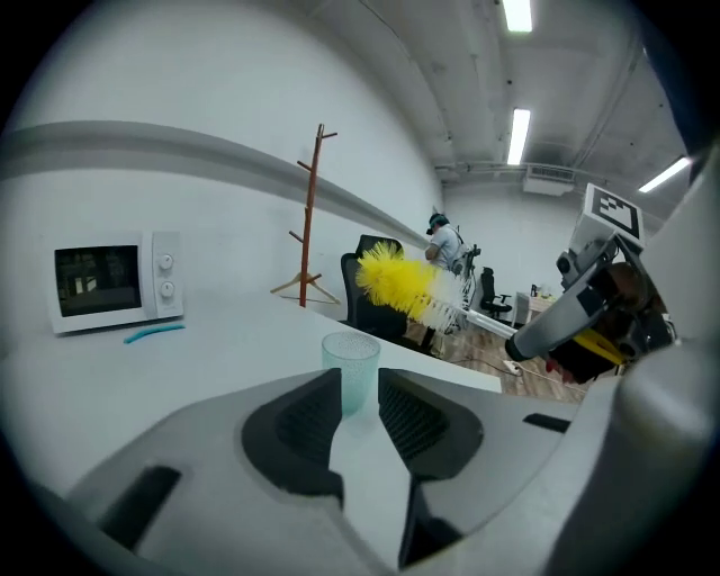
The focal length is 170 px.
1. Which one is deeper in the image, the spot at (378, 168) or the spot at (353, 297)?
The spot at (378, 168)
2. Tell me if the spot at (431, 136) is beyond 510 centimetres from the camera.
No
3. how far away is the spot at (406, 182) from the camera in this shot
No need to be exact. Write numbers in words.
One hundred ninety-five centimetres
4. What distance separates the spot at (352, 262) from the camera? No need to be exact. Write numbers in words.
One hundred eleven centimetres
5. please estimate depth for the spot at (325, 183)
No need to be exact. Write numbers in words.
One hundred six centimetres
